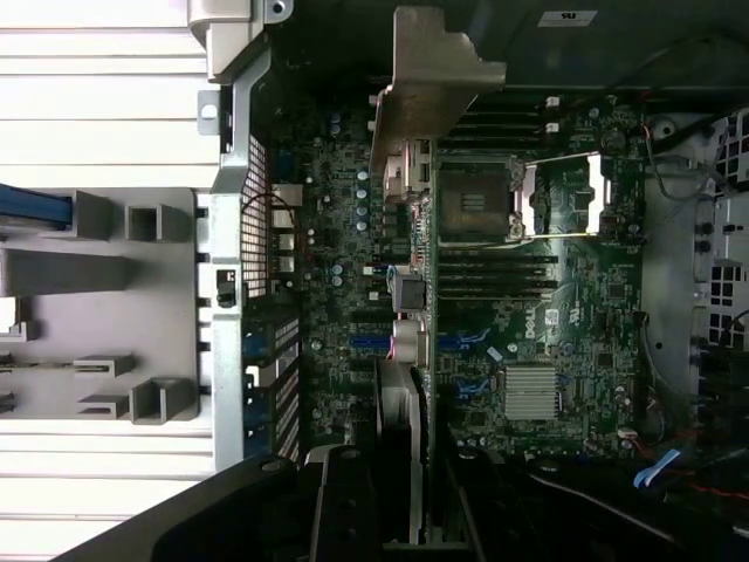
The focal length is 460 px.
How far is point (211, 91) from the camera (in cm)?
25.3
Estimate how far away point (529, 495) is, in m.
0.100
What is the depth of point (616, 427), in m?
0.391
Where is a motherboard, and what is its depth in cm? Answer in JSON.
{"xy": [527, 316], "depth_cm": 38.8}
